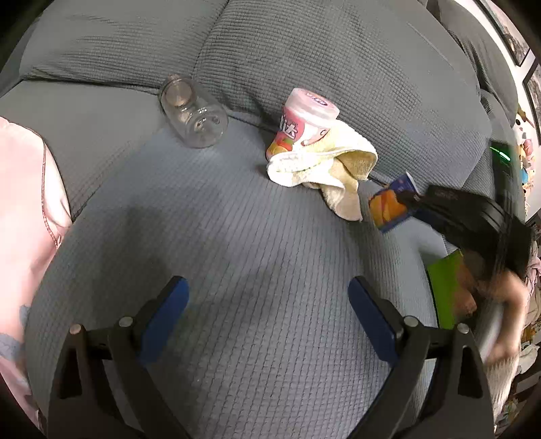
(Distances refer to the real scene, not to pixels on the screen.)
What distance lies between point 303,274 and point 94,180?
23.7cm

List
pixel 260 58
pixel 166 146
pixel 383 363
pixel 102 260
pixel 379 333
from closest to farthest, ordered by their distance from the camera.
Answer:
pixel 379 333
pixel 102 260
pixel 383 363
pixel 166 146
pixel 260 58

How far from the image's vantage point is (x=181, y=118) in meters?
0.211

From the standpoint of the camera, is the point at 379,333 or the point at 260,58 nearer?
the point at 379,333

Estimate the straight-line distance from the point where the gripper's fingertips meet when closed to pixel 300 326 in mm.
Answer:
66

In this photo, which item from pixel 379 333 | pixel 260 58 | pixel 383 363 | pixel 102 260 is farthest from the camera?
pixel 260 58

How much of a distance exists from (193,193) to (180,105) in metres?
0.129

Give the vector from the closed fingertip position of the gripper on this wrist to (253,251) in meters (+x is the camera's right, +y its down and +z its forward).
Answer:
(-0.015, -0.008, 0.054)

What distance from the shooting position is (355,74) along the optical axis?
23.7cm

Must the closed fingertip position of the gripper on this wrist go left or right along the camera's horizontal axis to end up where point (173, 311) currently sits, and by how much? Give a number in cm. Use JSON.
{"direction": "left", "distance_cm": 4.7}

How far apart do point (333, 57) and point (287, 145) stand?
0.549 feet

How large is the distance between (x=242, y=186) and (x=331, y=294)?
147 millimetres

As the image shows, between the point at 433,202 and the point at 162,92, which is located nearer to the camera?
the point at 433,202

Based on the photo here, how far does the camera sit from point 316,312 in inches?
6.74

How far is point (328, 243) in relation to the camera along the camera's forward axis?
22.4 centimetres

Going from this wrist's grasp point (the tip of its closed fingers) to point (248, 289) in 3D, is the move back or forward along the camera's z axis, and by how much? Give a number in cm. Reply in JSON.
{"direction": "forward", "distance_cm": 3.0}

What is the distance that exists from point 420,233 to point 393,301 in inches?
8.61

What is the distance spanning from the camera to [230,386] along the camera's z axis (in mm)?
111

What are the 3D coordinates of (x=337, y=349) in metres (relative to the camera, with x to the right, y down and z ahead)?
(0.061, 0.116, 0.156)

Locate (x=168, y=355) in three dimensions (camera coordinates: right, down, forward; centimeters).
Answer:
(-7.0, 9.2, 10.8)

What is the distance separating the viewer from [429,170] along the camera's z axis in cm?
32.5

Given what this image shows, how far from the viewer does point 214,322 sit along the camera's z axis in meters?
0.136

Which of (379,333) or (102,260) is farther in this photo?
(102,260)

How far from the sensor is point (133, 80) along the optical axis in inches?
8.99

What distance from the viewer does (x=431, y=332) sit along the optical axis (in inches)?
2.19

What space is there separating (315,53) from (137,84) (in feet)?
0.965

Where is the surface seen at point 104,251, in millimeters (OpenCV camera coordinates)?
(-136, 24, 129)
